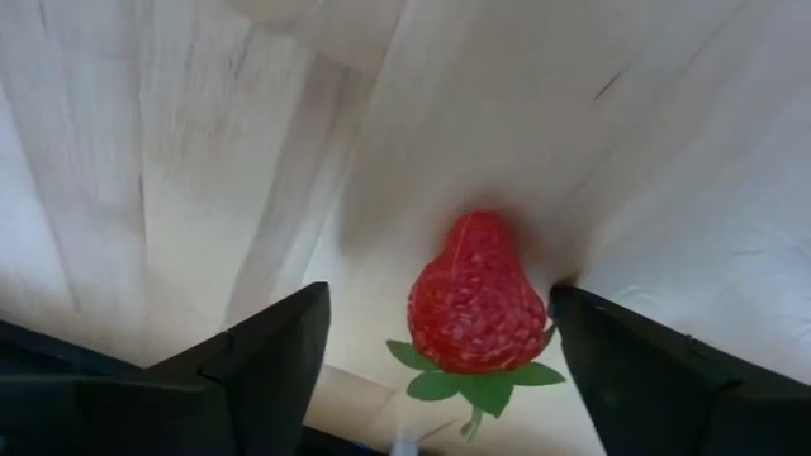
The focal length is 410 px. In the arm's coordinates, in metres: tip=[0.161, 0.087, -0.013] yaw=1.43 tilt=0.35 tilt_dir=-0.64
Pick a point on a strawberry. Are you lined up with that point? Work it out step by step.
Strawberry: pixel (477, 316)
Going straight down, the gripper lands at: (446, 303)
Error right in the picture ≈ 0.007 m
Error up in the picture ≈ 0.013 m, after correcting for the viewing angle (in raw pixels, the point is below the landing spot)
Picture right, in the arm's axes = (cos(yaw), sin(yaw)) = (cos(1.43), sin(1.43)) = (0.140, 0.990)
Picture up, in the arm's axes = (-sin(yaw), cos(yaw)) = (-0.990, 0.140)
Move = error right * picture right + error up * picture up = 0.007 * (0.140, 0.990) + 0.013 * (-0.990, 0.140) = (-0.012, 0.009) m
Goal = tip + move = (0.161, 0.087) + (-0.012, 0.009) = (0.149, 0.096) m
Distance to move = sqrt((-0.012)^2 + 0.009^2) = 0.015 m
Lined up (within 0.02 m)? 0.015 < 0.02, so yes
